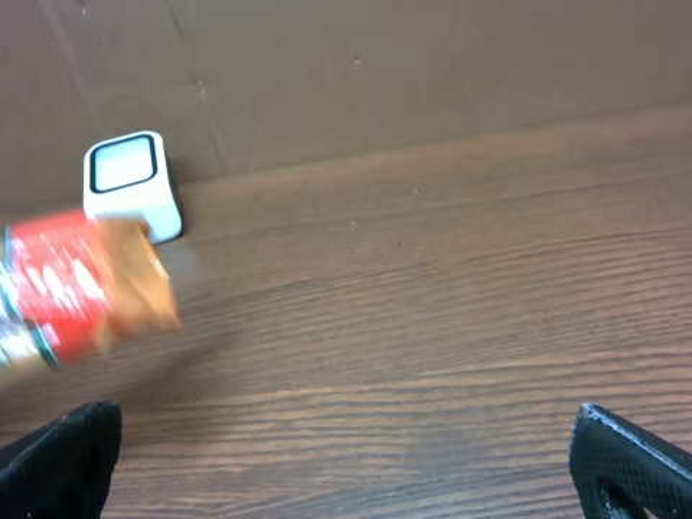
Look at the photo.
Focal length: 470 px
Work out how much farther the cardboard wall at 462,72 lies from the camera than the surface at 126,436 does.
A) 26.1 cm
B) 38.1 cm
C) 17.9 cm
A
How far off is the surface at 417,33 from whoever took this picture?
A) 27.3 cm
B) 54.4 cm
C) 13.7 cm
B
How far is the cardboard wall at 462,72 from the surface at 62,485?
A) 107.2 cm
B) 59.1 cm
B
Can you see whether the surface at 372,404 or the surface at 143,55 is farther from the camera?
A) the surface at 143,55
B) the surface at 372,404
A
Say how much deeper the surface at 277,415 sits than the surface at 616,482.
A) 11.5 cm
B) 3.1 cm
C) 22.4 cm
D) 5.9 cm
C
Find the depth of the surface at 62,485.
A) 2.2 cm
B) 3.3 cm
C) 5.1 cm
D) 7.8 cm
D
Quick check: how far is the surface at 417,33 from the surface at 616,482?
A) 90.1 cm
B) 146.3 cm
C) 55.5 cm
C
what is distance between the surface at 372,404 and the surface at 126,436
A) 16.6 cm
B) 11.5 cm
A
